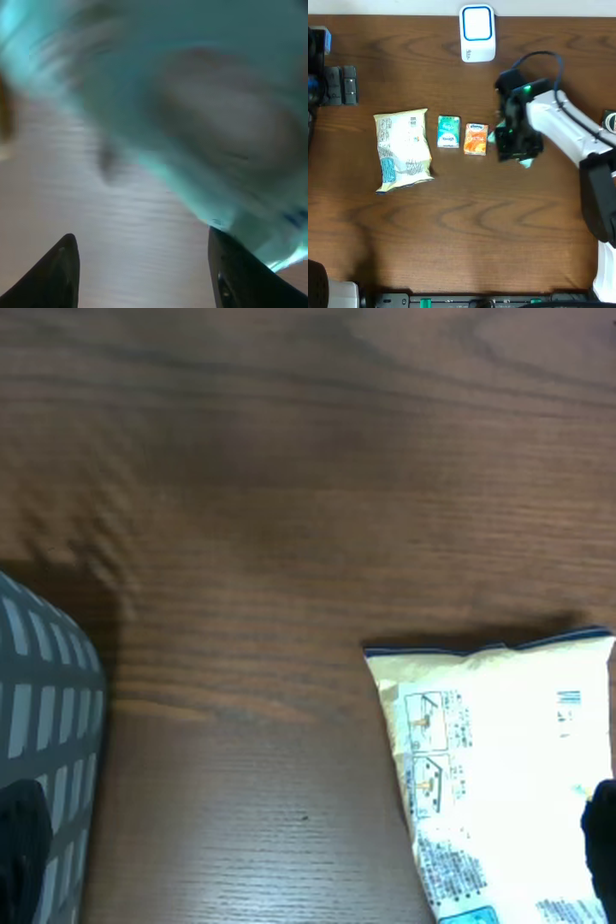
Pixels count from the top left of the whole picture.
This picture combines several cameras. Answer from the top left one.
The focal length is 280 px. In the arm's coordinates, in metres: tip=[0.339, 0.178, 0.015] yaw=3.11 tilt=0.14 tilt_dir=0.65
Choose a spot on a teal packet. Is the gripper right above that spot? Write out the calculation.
Teal packet: at (232, 128)
Where the gripper would land: (143, 204)
Gap right in the image ≈ 0.031 m
Gap up in the image ≈ 0.037 m
Image right, in the arm's axes = (cos(yaw), sin(yaw)) = (cos(3.11), sin(3.11)) = (-1.000, 0.032)
Image up, in the arm's axes = (-sin(yaw), cos(yaw)) = (-0.032, -1.000)
Move = gap right * image right + gap up * image up = 0.031 * (-1.000, 0.032) + 0.037 * (-0.032, -1.000) = (-0.032, -0.036) m
Goal = tip + move = (0.339, 0.178) + (-0.032, -0.036) = (0.307, 0.142) m
Distance to move = sqrt((-0.032)^2 + (-0.036)^2) = 0.048 m
Lined up (within 0.02 m)? 0.048 >= 0.02, so no
